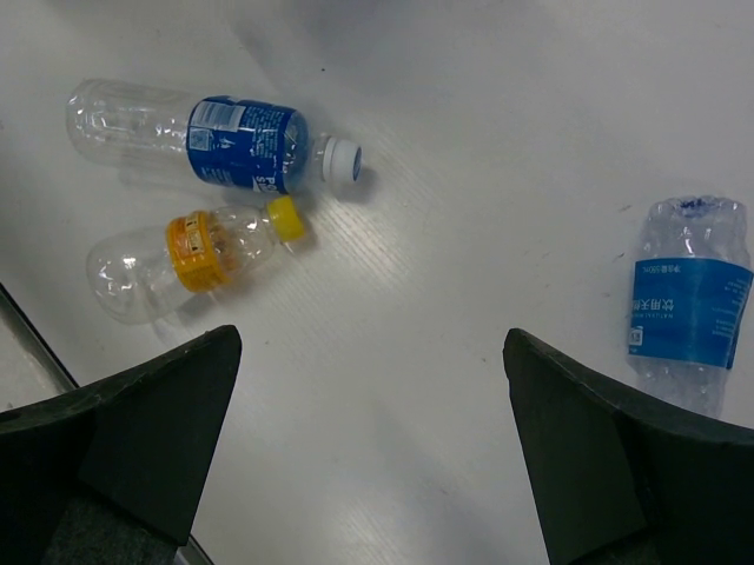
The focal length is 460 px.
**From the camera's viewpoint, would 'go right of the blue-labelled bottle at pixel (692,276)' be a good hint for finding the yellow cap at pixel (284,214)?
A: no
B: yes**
A

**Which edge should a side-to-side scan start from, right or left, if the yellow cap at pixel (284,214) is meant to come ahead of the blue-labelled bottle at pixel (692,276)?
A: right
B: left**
B

